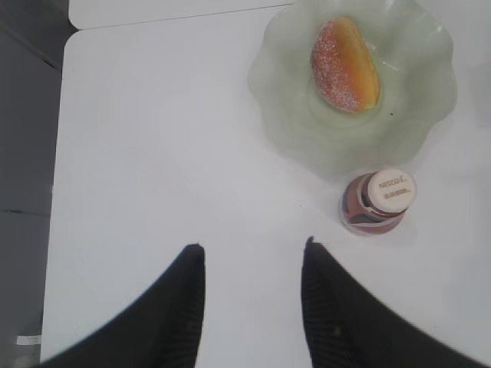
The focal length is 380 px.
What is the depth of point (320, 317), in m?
0.097
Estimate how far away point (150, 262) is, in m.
0.461
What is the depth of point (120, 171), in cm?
49.2
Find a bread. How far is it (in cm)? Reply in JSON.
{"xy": [343, 68], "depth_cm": 40.3}
